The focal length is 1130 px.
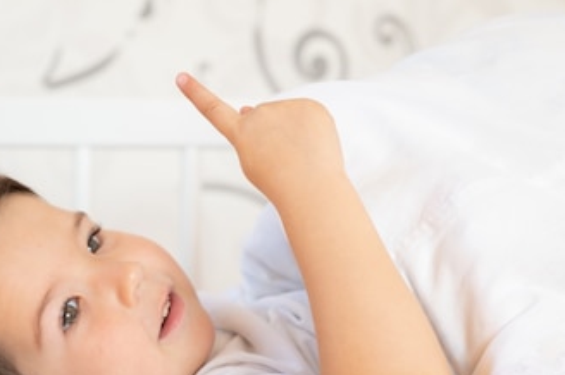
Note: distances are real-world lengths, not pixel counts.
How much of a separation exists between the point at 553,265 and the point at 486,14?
1127 millimetres

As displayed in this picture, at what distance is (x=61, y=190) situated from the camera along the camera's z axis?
1481 mm

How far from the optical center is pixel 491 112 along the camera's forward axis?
2.36 ft

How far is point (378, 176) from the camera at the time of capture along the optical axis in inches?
28.0

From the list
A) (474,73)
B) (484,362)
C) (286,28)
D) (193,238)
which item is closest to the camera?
(484,362)

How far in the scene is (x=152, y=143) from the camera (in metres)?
1.20

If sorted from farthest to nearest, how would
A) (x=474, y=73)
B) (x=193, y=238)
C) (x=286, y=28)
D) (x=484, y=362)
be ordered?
(x=286, y=28) → (x=193, y=238) → (x=474, y=73) → (x=484, y=362)

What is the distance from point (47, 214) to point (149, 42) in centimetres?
72

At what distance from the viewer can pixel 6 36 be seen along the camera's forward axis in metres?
1.46

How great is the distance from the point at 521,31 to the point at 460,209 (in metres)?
0.21

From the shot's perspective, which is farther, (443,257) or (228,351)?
(228,351)

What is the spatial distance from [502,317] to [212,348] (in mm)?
293

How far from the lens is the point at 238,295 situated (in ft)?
3.21

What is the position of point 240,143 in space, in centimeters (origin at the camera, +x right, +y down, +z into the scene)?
(-3, -3, 67)

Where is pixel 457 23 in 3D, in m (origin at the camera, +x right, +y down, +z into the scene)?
(0.26, -0.24, 1.68)

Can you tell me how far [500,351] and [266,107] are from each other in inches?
8.1

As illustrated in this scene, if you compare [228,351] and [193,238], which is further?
[193,238]

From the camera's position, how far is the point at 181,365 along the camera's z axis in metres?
0.79

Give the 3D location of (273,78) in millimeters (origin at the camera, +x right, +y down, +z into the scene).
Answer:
(-13, -152, 1589)

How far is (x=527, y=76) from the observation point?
2.46 feet

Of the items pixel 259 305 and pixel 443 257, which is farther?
pixel 259 305

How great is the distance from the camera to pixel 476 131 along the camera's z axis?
0.70 metres

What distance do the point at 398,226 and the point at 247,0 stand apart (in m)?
0.95
